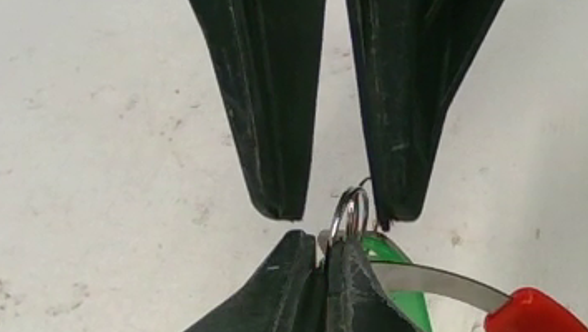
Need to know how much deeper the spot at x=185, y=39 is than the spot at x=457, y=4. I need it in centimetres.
44.9 centimeters.

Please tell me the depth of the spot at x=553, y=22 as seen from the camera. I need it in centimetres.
50.5 centimeters.

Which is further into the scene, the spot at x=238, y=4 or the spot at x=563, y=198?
The spot at x=563, y=198.

